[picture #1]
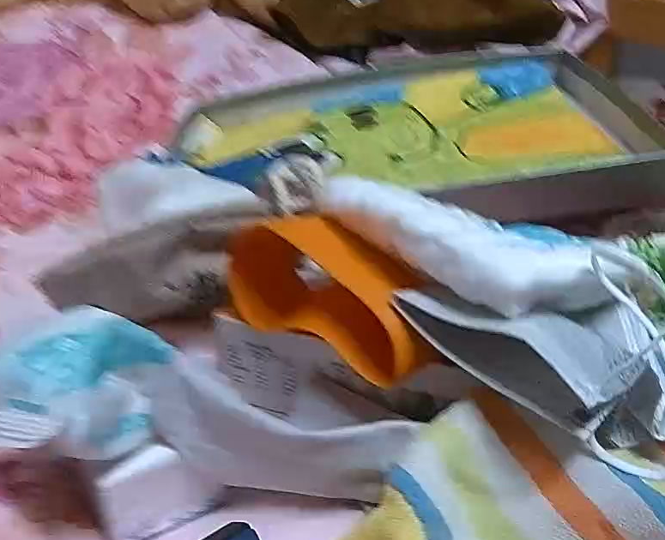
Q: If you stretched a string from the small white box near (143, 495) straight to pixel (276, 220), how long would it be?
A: 11.8 cm.
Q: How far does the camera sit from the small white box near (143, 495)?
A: 21.3 cm.
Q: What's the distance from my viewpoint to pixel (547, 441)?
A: 19.8 cm.
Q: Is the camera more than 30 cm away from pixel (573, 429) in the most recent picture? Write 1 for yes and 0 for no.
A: 0
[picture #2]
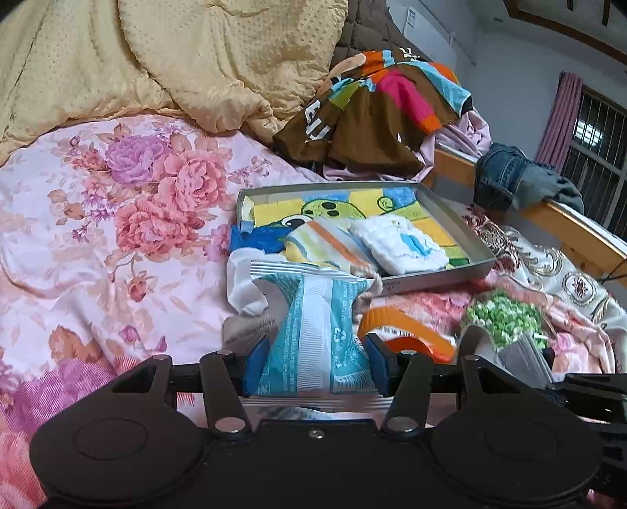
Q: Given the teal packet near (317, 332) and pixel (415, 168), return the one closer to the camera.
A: The teal packet near (317, 332).
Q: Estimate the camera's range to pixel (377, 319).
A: 22.3 cm.
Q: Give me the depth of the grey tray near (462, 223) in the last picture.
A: 44.5 cm.
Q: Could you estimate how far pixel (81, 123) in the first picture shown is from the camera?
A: 58.5 cm.
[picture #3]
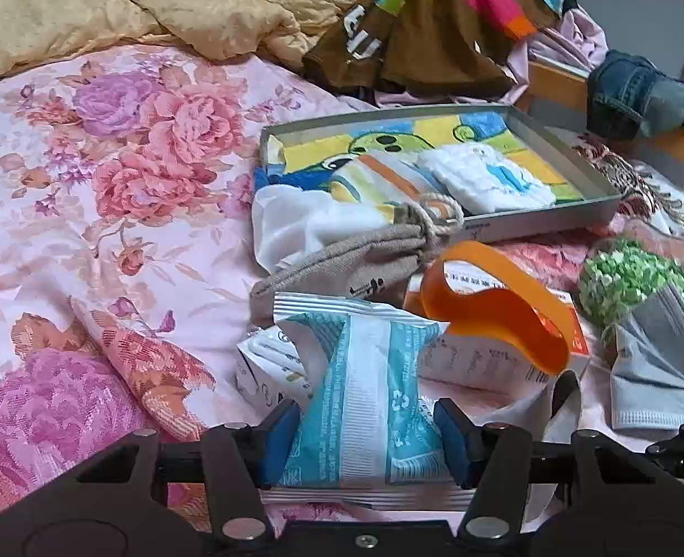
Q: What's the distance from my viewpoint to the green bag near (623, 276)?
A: 30.7 cm.
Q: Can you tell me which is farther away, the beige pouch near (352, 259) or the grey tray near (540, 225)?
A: The grey tray.
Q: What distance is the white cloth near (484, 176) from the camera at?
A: 36.2 cm.
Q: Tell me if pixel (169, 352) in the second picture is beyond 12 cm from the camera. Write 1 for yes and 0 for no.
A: 1
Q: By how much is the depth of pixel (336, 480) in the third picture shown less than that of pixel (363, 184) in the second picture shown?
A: 41.0 cm.
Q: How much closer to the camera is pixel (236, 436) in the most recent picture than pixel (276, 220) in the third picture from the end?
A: 16.4 cm.
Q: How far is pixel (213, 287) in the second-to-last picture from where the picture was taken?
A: 32.5 cm.
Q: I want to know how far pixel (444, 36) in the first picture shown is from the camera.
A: 60.4 cm.
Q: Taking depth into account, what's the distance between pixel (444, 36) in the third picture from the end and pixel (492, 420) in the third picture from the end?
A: 49.0 cm.
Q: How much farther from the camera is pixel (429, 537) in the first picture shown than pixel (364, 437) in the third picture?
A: 5.9 cm.
